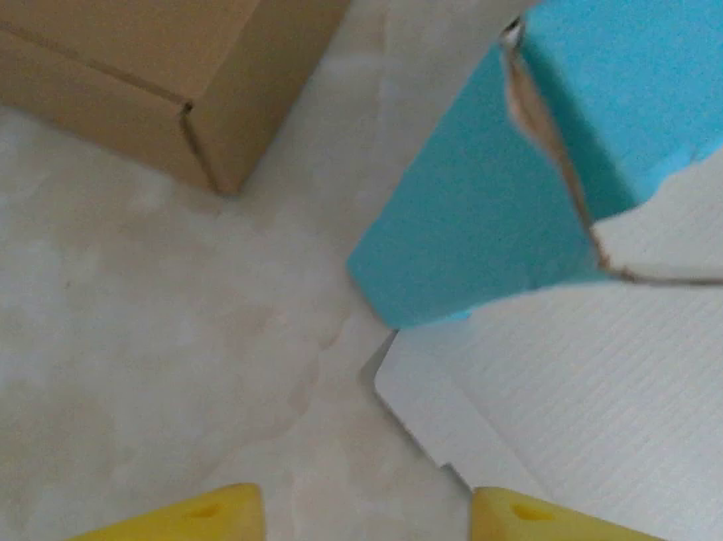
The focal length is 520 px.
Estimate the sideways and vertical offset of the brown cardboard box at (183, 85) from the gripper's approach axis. 5.2 cm to the left / 6.8 cm up
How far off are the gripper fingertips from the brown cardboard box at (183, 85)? 12.5 cm
